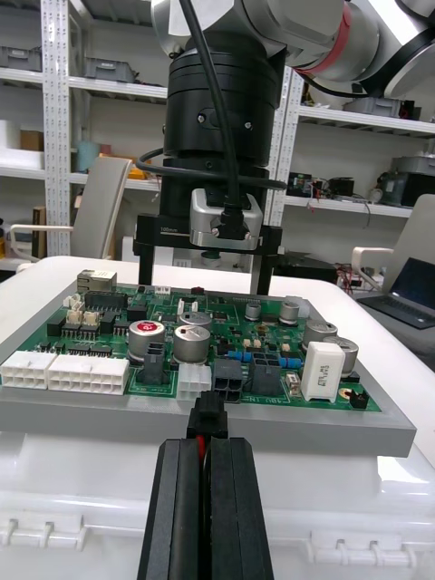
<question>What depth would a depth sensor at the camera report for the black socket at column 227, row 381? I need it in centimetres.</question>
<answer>Somewhere near 14.9 centimetres.</answer>
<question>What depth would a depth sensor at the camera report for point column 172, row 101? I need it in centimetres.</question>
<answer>Somewhere near 26.5 centimetres.</answer>
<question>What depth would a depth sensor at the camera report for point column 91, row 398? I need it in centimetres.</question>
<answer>Somewhere near 14.5 centimetres.</answer>
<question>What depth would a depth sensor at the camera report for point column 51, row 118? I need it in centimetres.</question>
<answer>Somewhere near 213.2 centimetres.</answer>
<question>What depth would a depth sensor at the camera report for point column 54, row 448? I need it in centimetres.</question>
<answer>Somewhere near 15.3 centimetres.</answer>
